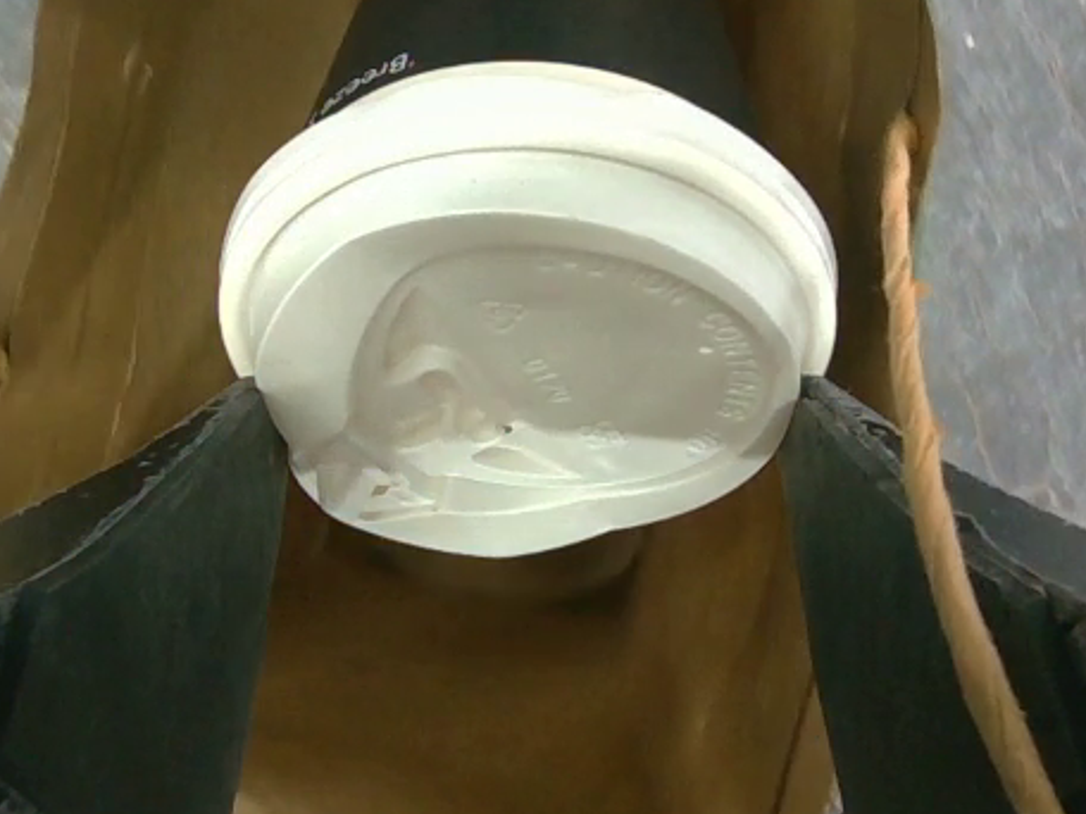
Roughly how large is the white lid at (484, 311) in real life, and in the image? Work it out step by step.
Actual size ≈ 7.7 cm
Edge pixels: (246, 375), (821, 223)
Size in the image = √((821 − 246)² + (375 − 223)²) = 595 px
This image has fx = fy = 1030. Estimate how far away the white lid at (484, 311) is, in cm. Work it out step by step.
Distance = focal length × actual size / size in the image = 1030 × 7.7 / 595 = 13.3 cm
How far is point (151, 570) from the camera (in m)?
0.093
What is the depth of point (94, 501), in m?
0.096
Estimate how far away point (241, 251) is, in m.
0.130
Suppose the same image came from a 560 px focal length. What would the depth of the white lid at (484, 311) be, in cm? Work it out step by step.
Distance = focal length × actual size / size in the image = 560 × 7.7 / 595 = 7.2 cm
